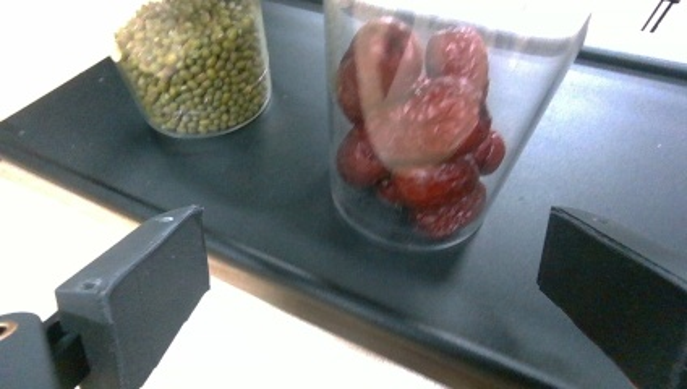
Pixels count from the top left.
Q1. What is the depth value of the spot at pixel [256, 354]?
A1. The distance from the camera to the spot at pixel [256, 354] is 11.3 centimeters.

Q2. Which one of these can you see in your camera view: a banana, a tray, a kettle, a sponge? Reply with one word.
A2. Tray

Q3. How far apart are the spot at pixel [132, 222] and the red fruit jar seen at [430, 122] in real space, point to point?
A3. A straight line from the spot at pixel [132, 222] to the red fruit jar seen at [430, 122] would be 12.5 centimeters long.

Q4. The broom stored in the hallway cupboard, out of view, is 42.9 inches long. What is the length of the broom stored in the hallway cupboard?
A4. 42.9 inches

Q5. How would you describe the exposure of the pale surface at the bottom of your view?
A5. Overexposed, nearly pure white

Q6. Please verify whether the lens is less than 4 centimeters from the red fruit jar seen at [430, 122]. Write 1 for yes and 0 for no.
A6. 0

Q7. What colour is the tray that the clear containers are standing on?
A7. The tray is a dark grey, almost black colour.

